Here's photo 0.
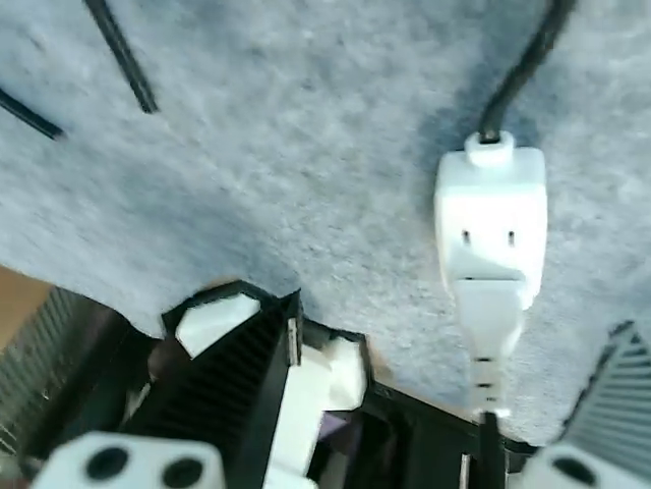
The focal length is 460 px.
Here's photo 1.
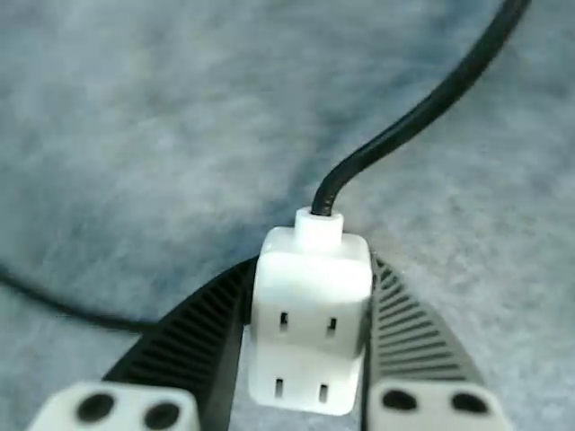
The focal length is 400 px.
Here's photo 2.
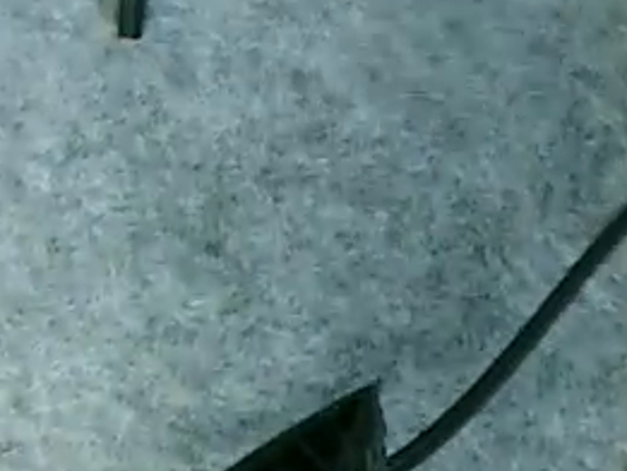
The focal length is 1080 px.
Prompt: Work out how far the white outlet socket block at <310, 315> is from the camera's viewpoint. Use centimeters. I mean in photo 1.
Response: 11.2

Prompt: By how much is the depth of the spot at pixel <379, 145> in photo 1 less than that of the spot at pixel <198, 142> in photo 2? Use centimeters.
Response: 7.3

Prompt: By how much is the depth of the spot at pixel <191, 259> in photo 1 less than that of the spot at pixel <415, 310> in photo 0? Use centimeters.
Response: 6.6

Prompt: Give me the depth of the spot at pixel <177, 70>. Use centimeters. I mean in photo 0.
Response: 13.0

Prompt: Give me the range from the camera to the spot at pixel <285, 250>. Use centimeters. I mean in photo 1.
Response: 11.2

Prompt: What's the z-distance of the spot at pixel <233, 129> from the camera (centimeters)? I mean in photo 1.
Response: 11.7

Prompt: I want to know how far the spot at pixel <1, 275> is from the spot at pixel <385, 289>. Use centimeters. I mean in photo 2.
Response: 6.3

